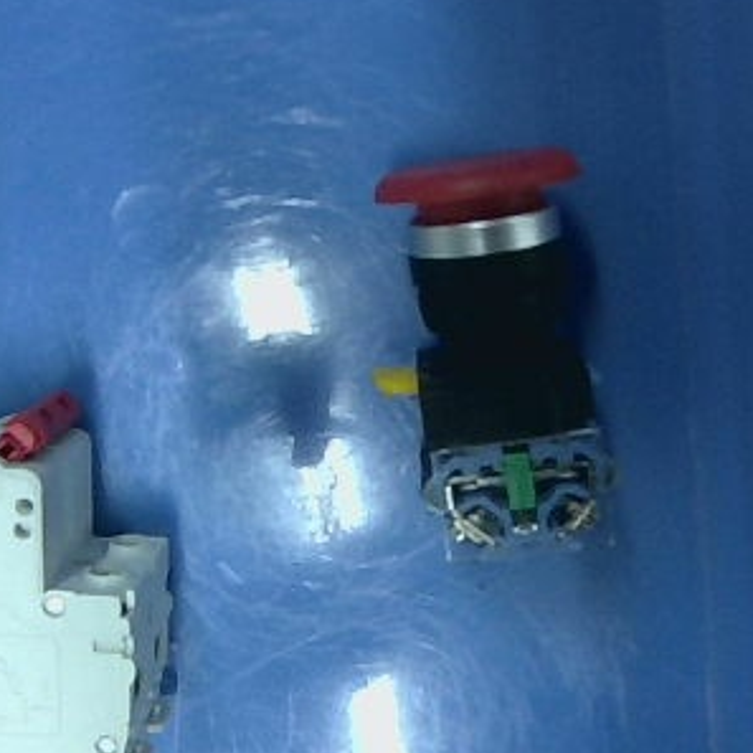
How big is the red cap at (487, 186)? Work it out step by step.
Physical size ≈ 3.6 cm
Endpoints: (382, 205), (582, 171)
Size in pixels = √((582 − 382)² + (205 − 171)²) = 203 px
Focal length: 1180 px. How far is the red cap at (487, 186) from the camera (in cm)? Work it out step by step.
Distance = focal length × physical size / size in pixels = 1180 × 3.6 / 203 = 20.9 cm
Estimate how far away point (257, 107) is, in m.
0.236
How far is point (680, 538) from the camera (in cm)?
24.8
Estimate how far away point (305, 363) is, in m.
0.245
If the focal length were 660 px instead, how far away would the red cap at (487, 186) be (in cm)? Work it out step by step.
Distance = focal length × physical size / size in pixels = 660 × 3.6 / 203 = 11.7 cm
